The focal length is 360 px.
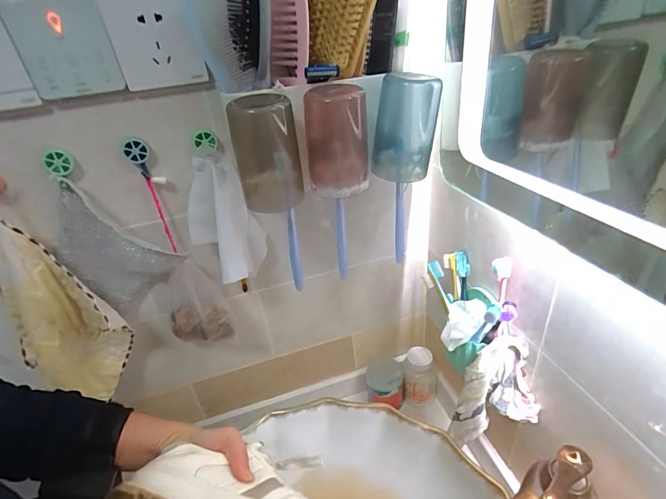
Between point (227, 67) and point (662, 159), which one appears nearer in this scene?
point (227, 67)

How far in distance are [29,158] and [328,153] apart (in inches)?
13.35

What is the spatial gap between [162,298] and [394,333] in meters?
0.434

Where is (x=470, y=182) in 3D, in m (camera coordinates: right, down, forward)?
(0.200, -0.098, 0.523)

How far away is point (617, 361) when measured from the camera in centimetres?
32.6

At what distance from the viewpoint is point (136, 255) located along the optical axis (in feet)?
1.558

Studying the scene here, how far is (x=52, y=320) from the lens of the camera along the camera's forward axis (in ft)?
1.480

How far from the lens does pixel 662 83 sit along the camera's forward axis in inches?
24.10

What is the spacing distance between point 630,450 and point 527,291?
0.580 feet

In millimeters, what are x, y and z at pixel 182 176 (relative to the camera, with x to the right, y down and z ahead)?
(-192, -93, 460)

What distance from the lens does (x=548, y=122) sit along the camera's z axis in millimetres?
493

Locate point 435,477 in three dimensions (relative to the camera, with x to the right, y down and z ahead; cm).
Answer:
(13.7, 30.7, 48.2)

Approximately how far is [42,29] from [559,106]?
1.970ft

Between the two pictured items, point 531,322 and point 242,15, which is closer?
point 242,15

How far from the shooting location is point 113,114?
408 mm

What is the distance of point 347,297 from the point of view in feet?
2.082

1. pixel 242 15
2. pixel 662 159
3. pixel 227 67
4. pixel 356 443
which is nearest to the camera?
pixel 242 15

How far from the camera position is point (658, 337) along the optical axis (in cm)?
27.6

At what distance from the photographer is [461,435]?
48.3cm

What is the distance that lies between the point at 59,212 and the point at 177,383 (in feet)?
1.105

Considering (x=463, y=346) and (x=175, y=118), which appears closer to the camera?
(x=175, y=118)

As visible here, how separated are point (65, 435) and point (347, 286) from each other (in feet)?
1.365

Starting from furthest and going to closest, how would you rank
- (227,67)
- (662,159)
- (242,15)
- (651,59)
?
(662,159), (651,59), (227,67), (242,15)
